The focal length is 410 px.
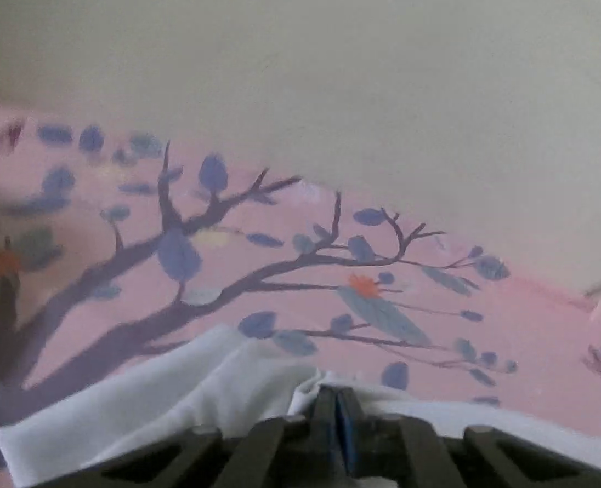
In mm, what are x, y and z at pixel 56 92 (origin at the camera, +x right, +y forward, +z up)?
(-263, 363, 171)

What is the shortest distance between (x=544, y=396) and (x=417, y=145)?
24.8 cm

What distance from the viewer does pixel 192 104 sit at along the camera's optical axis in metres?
0.370

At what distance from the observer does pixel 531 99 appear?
33.1 centimetres

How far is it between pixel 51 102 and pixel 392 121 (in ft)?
1.168

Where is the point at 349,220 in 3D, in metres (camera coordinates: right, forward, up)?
(0.046, 0.381, 0.022)

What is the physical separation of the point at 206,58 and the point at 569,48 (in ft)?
1.124

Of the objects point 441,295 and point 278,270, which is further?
point 441,295

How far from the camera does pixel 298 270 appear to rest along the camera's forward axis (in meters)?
0.284

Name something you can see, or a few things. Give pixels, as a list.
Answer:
- white garment [152,399]

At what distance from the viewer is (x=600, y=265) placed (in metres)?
0.396

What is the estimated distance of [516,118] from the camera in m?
0.342

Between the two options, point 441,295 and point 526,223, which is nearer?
point 441,295

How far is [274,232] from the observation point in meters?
0.325

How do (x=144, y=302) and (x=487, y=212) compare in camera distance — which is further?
(x=487, y=212)

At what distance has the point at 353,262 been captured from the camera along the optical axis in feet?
1.066

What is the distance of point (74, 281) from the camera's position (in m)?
0.198

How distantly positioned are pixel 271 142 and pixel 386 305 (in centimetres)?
19.5
